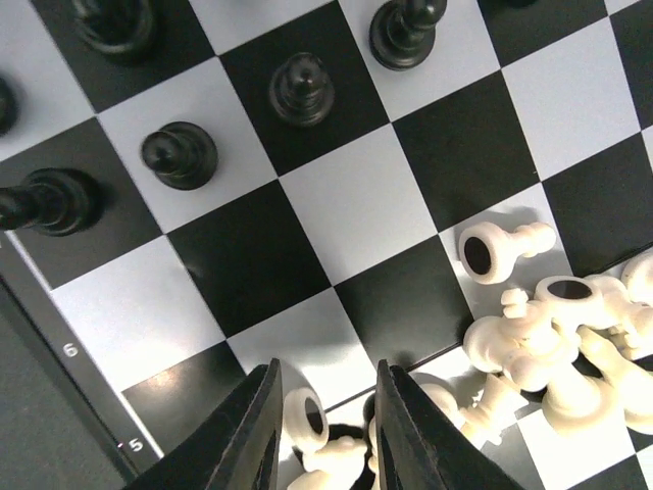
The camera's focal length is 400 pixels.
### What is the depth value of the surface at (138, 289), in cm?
approximately 10.1 centimetres

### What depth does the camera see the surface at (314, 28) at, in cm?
approximately 9.4 centimetres

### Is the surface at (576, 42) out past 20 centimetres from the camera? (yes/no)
no

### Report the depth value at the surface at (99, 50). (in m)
approximately 0.086 metres

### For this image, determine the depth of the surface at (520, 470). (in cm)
approximately 12.4 centimetres

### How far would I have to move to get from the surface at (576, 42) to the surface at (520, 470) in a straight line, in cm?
approximately 12.4 centimetres

